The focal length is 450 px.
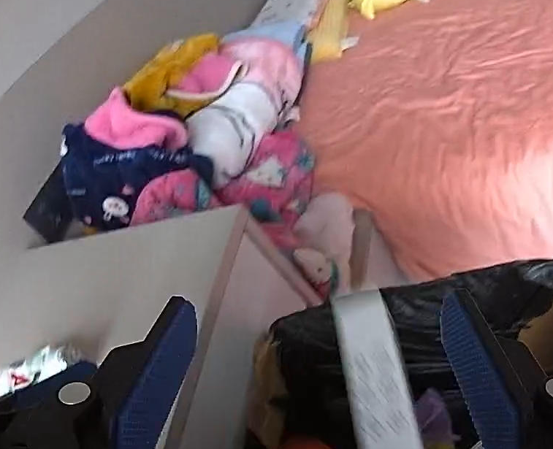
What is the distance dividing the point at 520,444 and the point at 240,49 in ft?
3.427

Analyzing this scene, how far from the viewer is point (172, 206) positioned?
25.39 inches

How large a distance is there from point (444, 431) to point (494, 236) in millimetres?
501

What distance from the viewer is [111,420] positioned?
0.073m

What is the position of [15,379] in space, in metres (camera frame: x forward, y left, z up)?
(0.415, 0.290, -0.175)

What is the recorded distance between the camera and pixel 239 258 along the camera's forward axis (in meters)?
0.457

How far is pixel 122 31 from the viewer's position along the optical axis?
0.991 metres

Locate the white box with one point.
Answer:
[388,427]

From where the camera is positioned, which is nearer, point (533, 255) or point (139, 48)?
point (533, 255)

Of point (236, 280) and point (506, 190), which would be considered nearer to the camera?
point (236, 280)

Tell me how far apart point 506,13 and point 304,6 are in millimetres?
665

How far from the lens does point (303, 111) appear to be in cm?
107.1

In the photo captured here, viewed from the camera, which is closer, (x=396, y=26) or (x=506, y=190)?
(x=506, y=190)

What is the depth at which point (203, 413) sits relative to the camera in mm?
364

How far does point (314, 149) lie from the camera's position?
931 mm

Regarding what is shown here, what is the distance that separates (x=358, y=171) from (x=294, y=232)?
185mm

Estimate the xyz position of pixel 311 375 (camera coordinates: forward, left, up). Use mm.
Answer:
(497, -38, -175)

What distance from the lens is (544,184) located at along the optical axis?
68.2 cm
